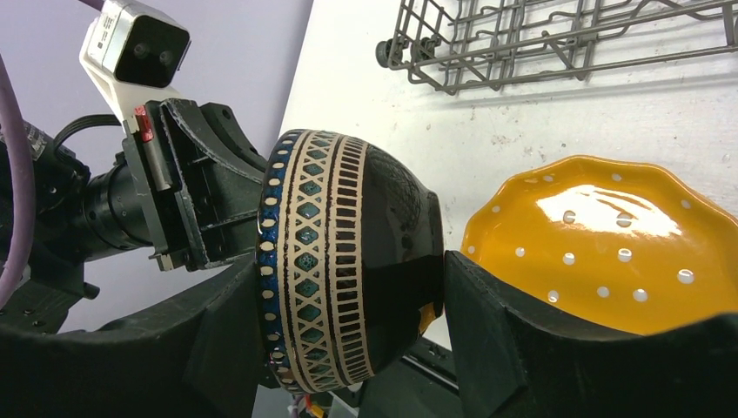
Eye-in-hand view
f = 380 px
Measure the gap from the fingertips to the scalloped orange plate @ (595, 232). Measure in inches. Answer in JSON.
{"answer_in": 8.2}
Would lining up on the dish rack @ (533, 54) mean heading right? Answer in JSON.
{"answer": true}
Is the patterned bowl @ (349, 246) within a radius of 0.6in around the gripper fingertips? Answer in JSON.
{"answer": false}
